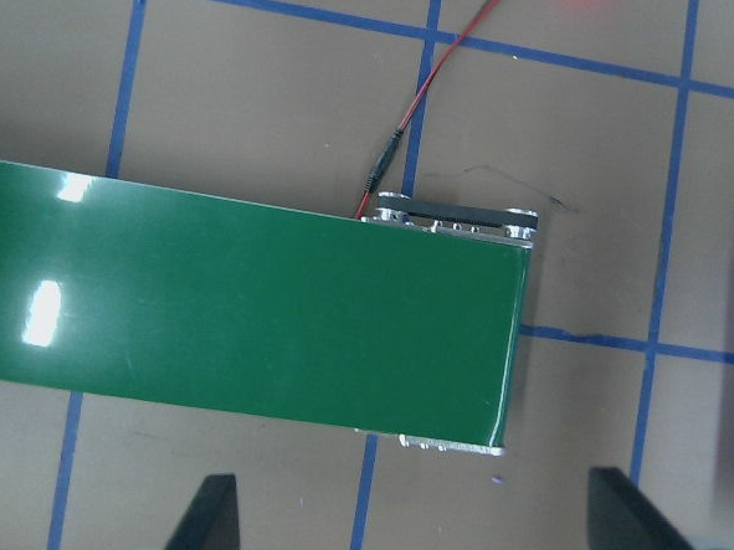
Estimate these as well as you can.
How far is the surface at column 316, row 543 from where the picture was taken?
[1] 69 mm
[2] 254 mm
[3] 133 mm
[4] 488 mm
4

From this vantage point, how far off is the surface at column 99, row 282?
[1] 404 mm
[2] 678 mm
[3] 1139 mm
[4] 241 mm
1

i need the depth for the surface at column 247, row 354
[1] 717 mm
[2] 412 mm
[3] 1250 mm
2

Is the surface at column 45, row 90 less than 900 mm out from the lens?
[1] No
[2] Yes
2

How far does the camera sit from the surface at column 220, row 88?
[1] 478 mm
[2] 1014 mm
1

